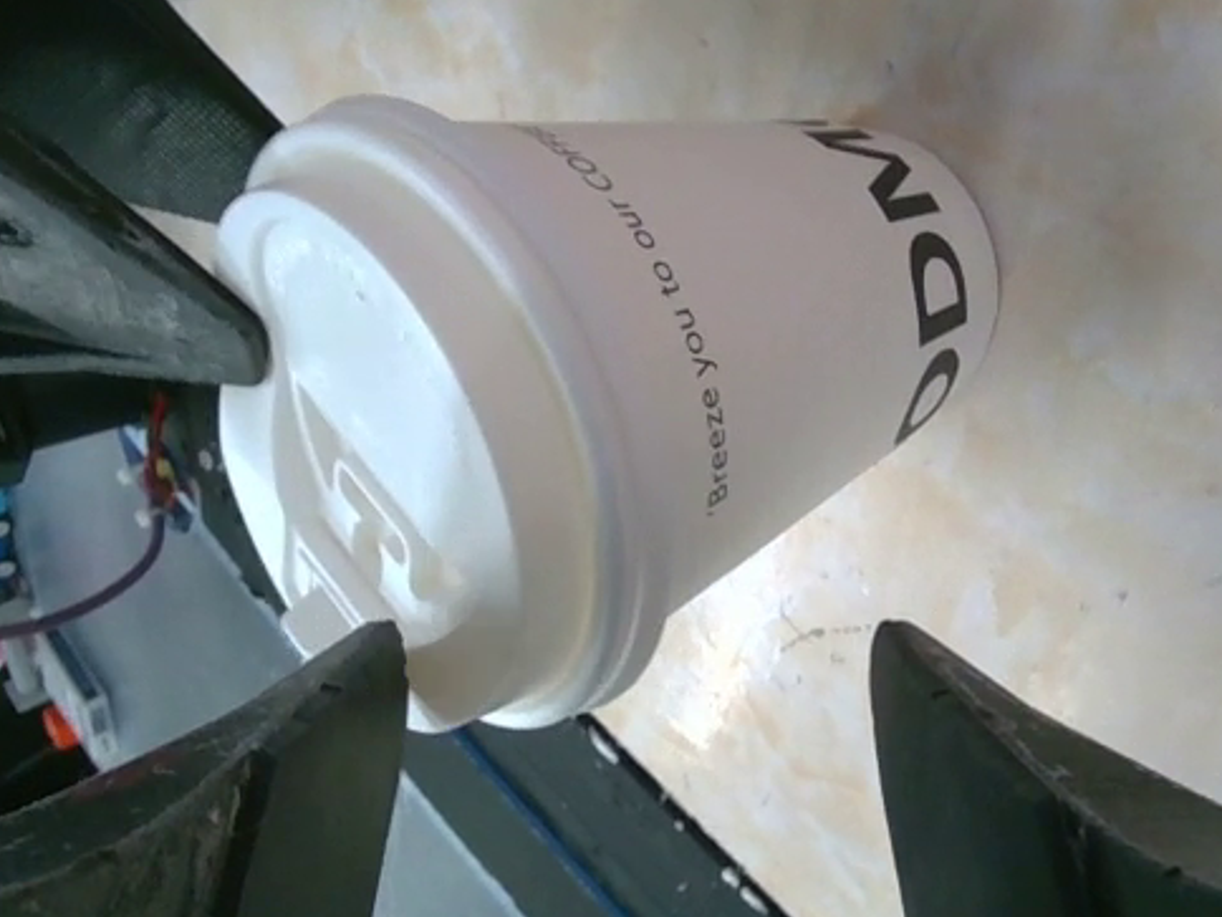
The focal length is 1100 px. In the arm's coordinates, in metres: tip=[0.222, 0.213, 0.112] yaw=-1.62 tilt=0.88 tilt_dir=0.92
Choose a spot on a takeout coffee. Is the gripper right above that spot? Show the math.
Takeout coffee: pixel (612, 380)
Where the gripper would land: (640, 640)
Gap right in the image ≈ 0.000 m
Gap up in the image ≈ 0.038 m
Image right, in the arm's axes = (cos(yaw), sin(yaw)) = (cos(-1.62), sin(-1.62)) = (-0.049, -0.999)
Image up, in the arm's axes = (-sin(yaw), cos(yaw)) = (0.999, -0.049)
Move = gap right × image right + gap up × image up = 0.000 × (-0.049, -0.999) + 0.038 × (0.999, -0.049) = (0.038, -0.002) m
Target = tip + move = (0.222, 0.213) + (0.038, -0.002) = (0.260, 0.211) m
Distance to move = √(0.038² + (-0.002)²) = 0.038 m
Lined up (within 0.02 m)? 0.038 ≥ 0.02, so no
